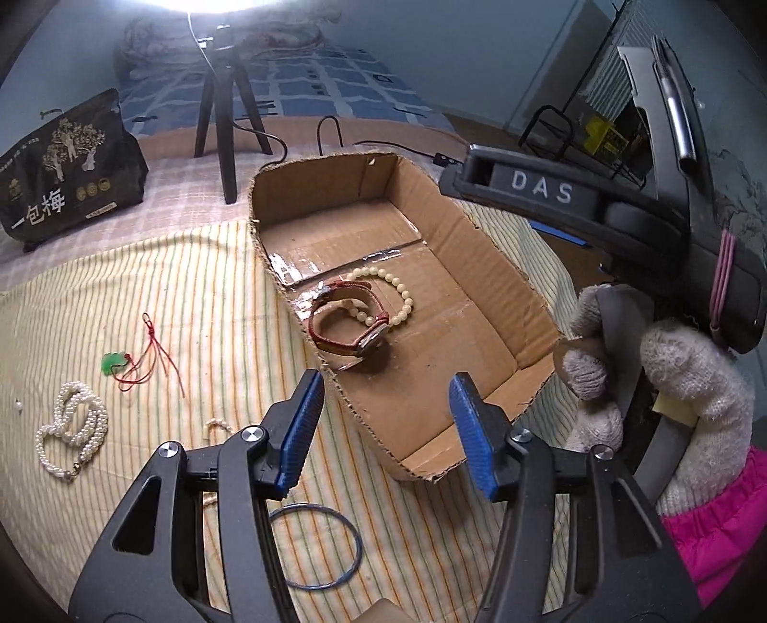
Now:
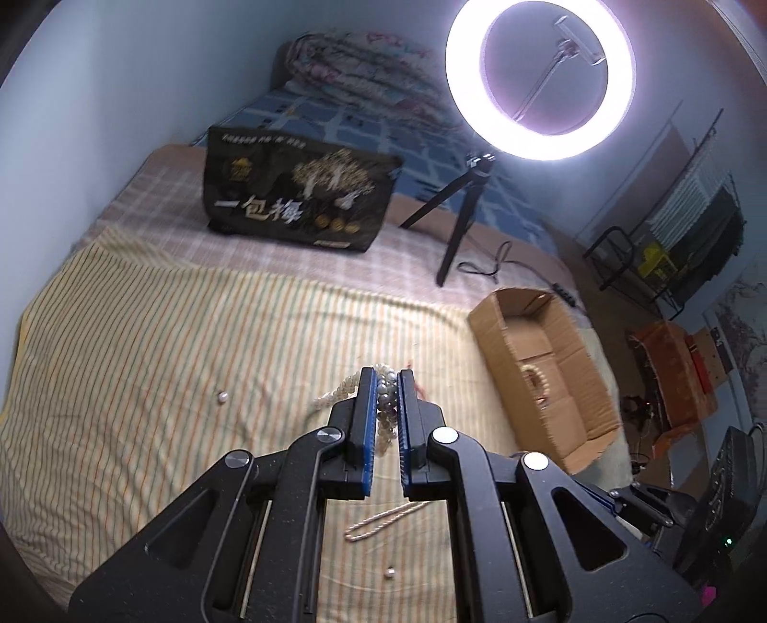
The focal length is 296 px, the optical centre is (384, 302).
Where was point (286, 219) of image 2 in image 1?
[56, 210]
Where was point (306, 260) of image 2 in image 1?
[80, 240]
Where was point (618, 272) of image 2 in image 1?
[559, 153]
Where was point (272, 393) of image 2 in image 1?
[42, 391]
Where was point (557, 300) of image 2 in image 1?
[405, 161]
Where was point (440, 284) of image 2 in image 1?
[230, 201]
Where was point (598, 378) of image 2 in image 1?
[503, 262]
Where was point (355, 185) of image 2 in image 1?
[90, 142]
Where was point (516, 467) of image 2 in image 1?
on the gripper
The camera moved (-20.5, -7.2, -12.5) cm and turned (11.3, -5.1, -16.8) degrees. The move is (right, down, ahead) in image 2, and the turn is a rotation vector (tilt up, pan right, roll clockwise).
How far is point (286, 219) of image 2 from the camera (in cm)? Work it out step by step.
In image 1: (56, 210)
Lens distortion: too large to triangulate
Estimated depth ≈ 34.9 cm
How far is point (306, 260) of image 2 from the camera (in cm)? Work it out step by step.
In image 1: (80, 240)
Lens distortion: too large to triangulate
Estimated depth ≈ 37.1 cm
